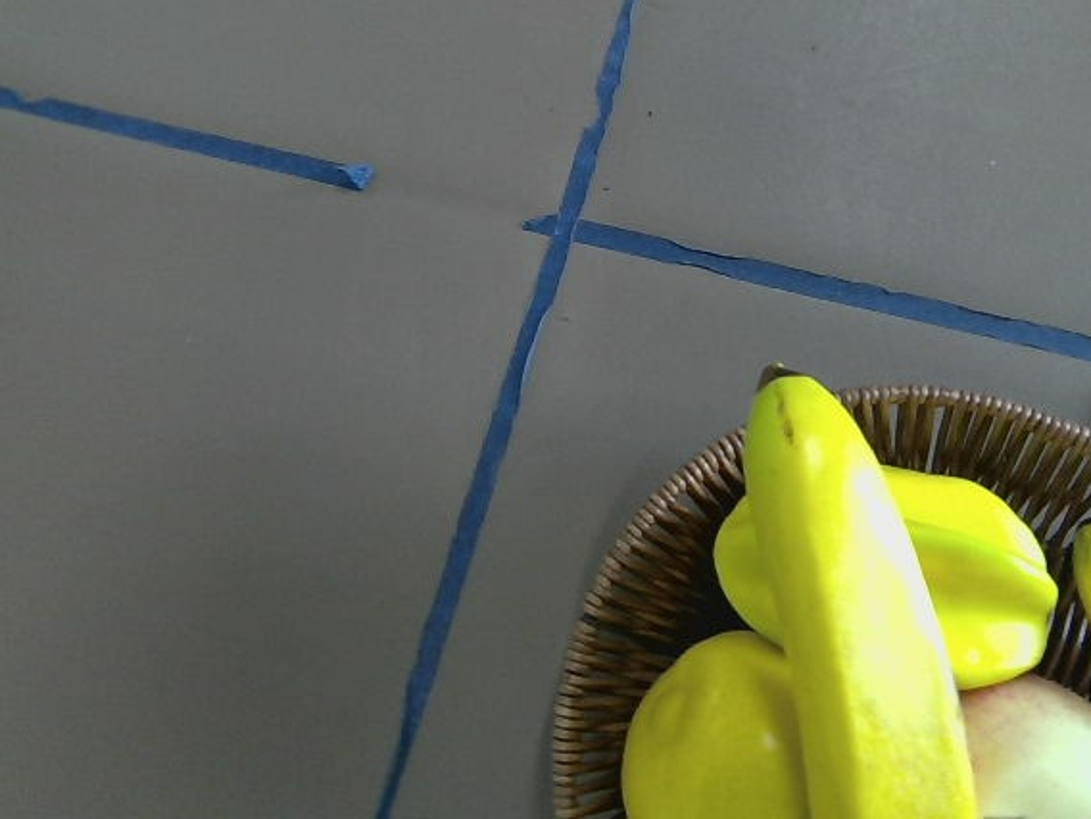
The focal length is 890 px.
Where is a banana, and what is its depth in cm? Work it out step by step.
Location: (880, 731)
Opposite edges: (781, 611), (924, 583)
Apparent size = √((924 - 781)² + (611 - 583)²) = 146 px
Actual size ≈ 3.6 cm
Distance = focal length × actual size / apparent size = 890 × 3.6 / 146 = 21.9 cm
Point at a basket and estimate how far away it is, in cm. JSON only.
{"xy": [1065, 473], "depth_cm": 29.6}
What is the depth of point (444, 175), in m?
0.38
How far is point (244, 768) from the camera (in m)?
0.34
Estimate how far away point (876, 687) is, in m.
0.21
